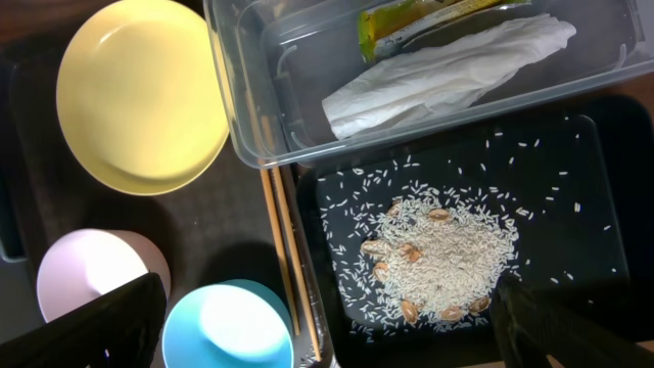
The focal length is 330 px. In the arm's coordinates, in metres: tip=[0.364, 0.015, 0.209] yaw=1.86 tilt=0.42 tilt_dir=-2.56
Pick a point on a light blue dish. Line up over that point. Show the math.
Light blue dish: pixel (228, 322)
Going straight down, the gripper lands at: (355, 214)
Error right in the picture ≈ -0.126 m
Error up in the picture ≈ -0.112 m
Picture right, in the arm's axes = (cos(yaw), sin(yaw)) = (cos(1.86), sin(1.86)) = (-0.285, 0.958)
Picture up, in the arm's axes = (-sin(yaw), cos(yaw)) = (-0.958, -0.285)
Move = error right * picture right + error up * picture up = -0.126 * (-0.285, 0.958) + (-0.112) * (-0.958, -0.285) = (0.143, -0.089) m
Target = tip + move = (0.364, 0.015) + (0.143, -0.089) = (0.507, -0.074) m
Distance to move = sqrt(0.143^2 + (-0.089)^2) = 0.168 m
Lined up to begin with (within 0.02 m)? 0.168 >= 0.02, so no
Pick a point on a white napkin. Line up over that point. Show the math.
White napkin: pixel (423, 85)
Going straight down, the gripper lands at: (355, 214)
Error right in the picture ≈ 0.056 m
Error up in the picture ≈ 0.110 m
Picture right, in the arm's axes = (cos(yaw), sin(yaw)) = (cos(1.86), sin(1.86)) = (-0.285, 0.958)
Picture up, in the arm's axes = (-sin(yaw), cos(yaw)) = (-0.958, -0.285)
Move = error right * picture right + error up * picture up = 0.056 * (-0.285, 0.958) + 0.110 * (-0.958, -0.285) = (-0.121, 0.022) m
Target = tip + move = (0.364, 0.015) + (-0.121, 0.022) = (0.243, 0.037) m
Distance to move = sqrt((-0.121)^2 + 0.022^2) = 0.123 m
Lined up to begin with (within 0.02 m)? 0.123 >= 0.02, so no
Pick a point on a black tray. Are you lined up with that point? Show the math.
Black tray: pixel (566, 243)
Going straight down, the gripper lands at: (355, 214)
Error right in the picture ≈ 0.182 m
Error up in the picture ≈ -0.022 m
Picture right, in the arm's axes = (cos(yaw), sin(yaw)) = (cos(1.86), sin(1.86)) = (-0.285, 0.958)
Picture up, in the arm's axes = (-sin(yaw), cos(yaw)) = (-0.958, -0.285)
Move = error right * picture right + error up * picture up = 0.182 * (-0.285, 0.958) + (-0.022) * (-0.958, -0.285) = (-0.031, 0.181) m
Target = tip + move = (0.364, 0.015) + (-0.031, 0.181) = (0.333, 0.196) m
Distance to move = sqrt((-0.031)^2 + 0.181^2) = 0.184 m
Lined up (within 0.02 m)? 0.184 >= 0.02, so no
